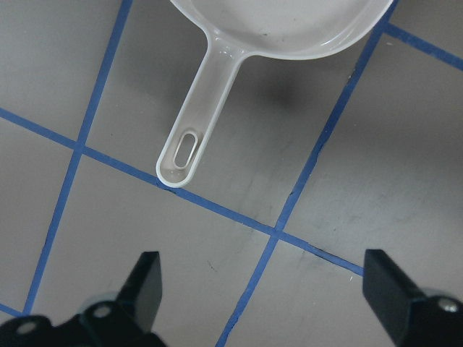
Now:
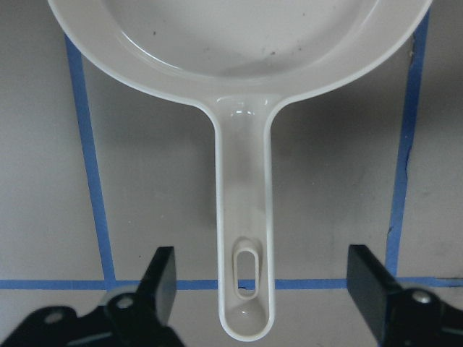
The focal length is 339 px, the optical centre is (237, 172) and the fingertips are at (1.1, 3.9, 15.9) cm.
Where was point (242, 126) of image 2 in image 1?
[223, 60]
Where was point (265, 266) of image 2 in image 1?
[198, 150]
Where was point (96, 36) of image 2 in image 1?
out of view
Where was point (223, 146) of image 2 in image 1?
[206, 65]
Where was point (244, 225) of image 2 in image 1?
[196, 122]
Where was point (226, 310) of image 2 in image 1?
[162, 166]
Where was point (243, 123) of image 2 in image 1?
[224, 59]
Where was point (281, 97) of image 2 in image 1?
[254, 51]
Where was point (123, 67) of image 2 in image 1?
out of view
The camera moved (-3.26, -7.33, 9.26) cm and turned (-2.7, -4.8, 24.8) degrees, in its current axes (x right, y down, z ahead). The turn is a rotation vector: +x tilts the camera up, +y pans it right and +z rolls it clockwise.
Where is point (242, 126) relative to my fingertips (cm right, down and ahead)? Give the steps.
Same point in image 1: (223, 60)
Lens distortion: small
Without the rotation = (223, 60) rotated by (2.7, 4.8, -24.8) degrees = (201, 54)
Parallax in y = 54 - 126 = -72 px
Pixels from centre = 54 - 172 = -118 px
Depth = (focal length * move down - pixels from centre * move ahead) / parallax = (339 * (-7.33) - (-118) * 9.26) / (-72) = (-2484.87 - (-1092.68)) / (-72) = -1392.19 / (-72) = 19.3 cm
Right of the camera = (x - centre x) * depth / focal length = (242 - 237) * 19.3 / 339 = 0.3 cm
Down from the camera = (y - centre y) * depth / focal length = (126 - 172) * 19.3 / 339 = -2.6 cm
From the fingertips = (right, down, depth) - fingertips = (0.3, -2.6, 19.3) - (1.1, 3.9, 15.9) = (-0.8, -6.5, 3.4) cm
Would the fingertips close on that exact spot? no
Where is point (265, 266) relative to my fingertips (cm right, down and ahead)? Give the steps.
Same point in image 1: (198, 150)
Lens distortion: small
Without the rotation = (198, 150) rotated by (2.7, 4.8, -24.8) degrees = (217, 147)
Parallax in y = 147 - 266 = -119 px
Pixels from centre = 147 - 172 = -25 px
Depth = (focal length * move down - pixels from centre * move ahead) / parallax = (339 * (-7.33) - (-25) * 9.26) / (-119) = (-2484.87 - (-231.5)) / (-119) = -2253.37 / (-119) = 18.9 cm
Right of the camera = (x - centre x) * depth / focal length = (265 - 237) * 18.9 / 339 = 1.6 cm
Down from the camera = (y - centre y) * depth / focal length = (266 - 172) * 18.9 / 339 = 5.2 cm
From the fingertips = (right, down, depth) - fingertips = (1.6, 5.2, 18.9) - (1.1, 3.9, 15.9) = (0.5, 1.3, 3.0) cm
Would the fingertips close on that exact spot? no
